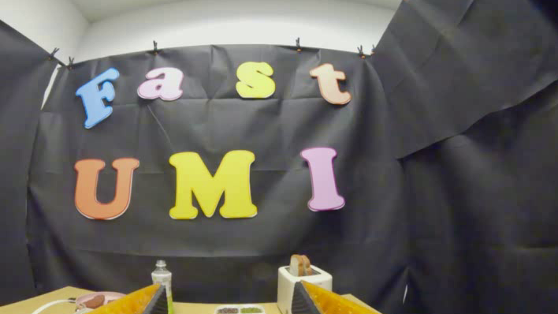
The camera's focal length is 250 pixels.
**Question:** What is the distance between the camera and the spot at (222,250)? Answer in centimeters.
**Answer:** 88.9 centimeters.

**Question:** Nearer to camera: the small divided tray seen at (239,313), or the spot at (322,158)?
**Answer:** The small divided tray seen at (239,313).

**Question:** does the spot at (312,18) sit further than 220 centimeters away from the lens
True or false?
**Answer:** False.

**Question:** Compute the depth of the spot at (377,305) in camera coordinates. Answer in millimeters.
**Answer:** 897 millimeters.

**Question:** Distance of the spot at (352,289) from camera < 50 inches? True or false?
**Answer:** True.

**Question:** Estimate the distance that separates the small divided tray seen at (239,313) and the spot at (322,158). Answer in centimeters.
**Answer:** 78.1 centimeters.

